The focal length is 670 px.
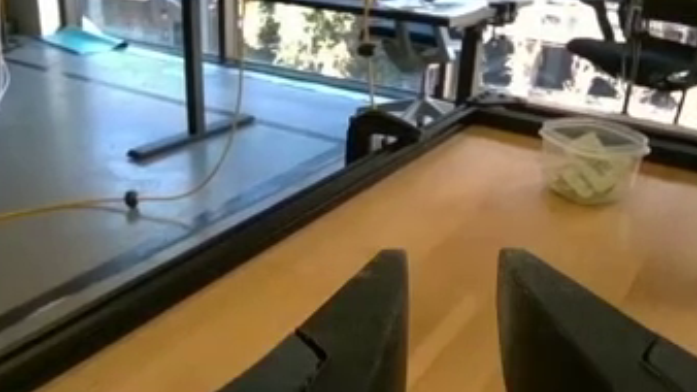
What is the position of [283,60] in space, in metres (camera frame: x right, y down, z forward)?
(-0.379, -0.796, 3.898)

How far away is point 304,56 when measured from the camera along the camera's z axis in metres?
3.807

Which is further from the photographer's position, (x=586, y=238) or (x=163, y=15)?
(x=163, y=15)

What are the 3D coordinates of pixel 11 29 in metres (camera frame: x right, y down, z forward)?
(-2.358, -1.166, 4.669)

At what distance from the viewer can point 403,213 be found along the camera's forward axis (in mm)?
586

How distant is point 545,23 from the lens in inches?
120.96

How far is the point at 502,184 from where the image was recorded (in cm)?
65.4

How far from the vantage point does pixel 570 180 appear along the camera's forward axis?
23.81 inches

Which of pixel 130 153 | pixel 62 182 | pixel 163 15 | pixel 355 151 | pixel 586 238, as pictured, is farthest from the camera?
pixel 163 15

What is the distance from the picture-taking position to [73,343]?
15.42 inches

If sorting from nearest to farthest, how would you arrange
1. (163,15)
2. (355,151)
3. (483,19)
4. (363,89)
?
(355,151) < (483,19) < (363,89) < (163,15)

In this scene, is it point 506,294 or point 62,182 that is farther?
point 62,182

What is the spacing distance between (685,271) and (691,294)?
0.032 meters

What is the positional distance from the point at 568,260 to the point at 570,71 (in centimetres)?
277.0

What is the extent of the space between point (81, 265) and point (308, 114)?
168.9 centimetres

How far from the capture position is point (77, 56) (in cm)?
434.9

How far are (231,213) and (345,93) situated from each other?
154.1 cm

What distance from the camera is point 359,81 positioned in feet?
12.123

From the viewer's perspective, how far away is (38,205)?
2.455 meters

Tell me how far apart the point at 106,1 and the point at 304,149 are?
7.554 ft

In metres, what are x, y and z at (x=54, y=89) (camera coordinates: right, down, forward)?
(-1.627, -0.593, 3.715)

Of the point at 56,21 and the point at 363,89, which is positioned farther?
the point at 56,21

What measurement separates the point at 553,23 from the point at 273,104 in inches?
60.26
